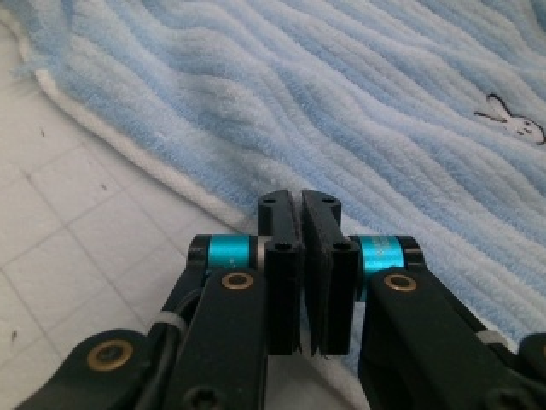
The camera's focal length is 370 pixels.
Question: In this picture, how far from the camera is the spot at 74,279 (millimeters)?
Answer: Approximately 100mm.

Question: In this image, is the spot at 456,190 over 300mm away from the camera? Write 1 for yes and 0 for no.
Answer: 0

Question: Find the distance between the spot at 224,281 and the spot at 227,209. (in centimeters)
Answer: Approximately 5.2cm.

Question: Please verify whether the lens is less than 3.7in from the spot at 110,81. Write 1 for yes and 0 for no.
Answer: 0

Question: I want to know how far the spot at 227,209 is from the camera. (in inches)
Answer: Approximately 4.6in.

